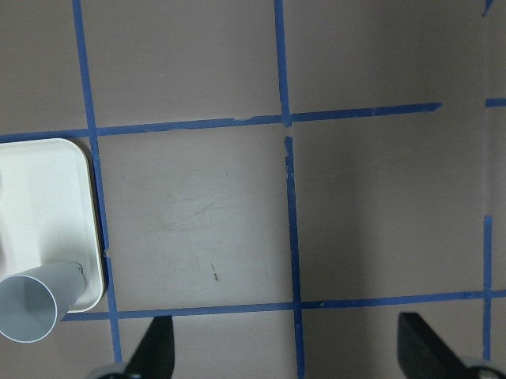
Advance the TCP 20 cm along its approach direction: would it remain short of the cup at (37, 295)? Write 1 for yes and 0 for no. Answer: 1
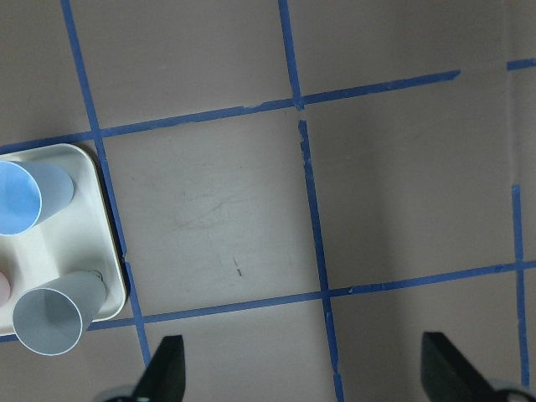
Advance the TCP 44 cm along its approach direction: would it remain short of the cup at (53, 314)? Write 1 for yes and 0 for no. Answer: 0
